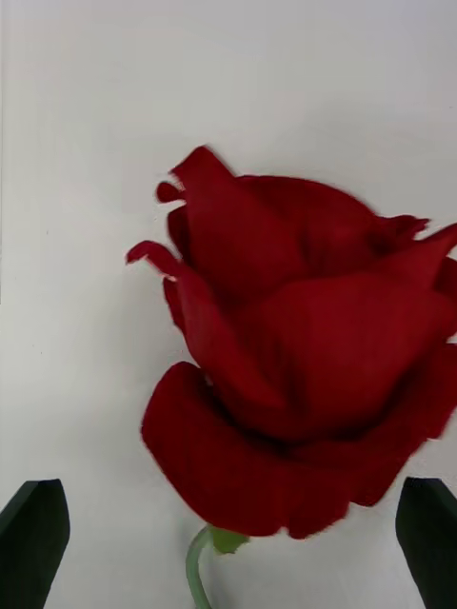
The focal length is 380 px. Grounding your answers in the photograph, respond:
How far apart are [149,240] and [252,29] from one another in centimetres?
8.7

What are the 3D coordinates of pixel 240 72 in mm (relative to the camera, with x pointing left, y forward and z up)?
(-6, 137, 86)

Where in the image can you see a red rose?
(295,371)

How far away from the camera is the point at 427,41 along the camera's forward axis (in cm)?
12.1

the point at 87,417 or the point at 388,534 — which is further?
the point at 87,417

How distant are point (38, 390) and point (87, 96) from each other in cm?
12.2

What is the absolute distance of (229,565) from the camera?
0.411 ft

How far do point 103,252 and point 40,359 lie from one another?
1.98 inches

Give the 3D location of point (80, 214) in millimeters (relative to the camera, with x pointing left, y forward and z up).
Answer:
(58, 150, 37)

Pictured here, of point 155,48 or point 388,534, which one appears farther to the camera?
point 155,48

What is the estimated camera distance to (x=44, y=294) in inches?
5.98

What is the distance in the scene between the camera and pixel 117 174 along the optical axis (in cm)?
14.7

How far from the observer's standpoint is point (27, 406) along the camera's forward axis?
0.150 metres

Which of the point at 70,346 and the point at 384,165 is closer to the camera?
the point at 384,165

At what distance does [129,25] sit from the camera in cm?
15.1

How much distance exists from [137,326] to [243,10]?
0.125 m

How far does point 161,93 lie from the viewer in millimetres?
145

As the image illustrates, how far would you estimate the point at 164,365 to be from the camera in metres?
0.136
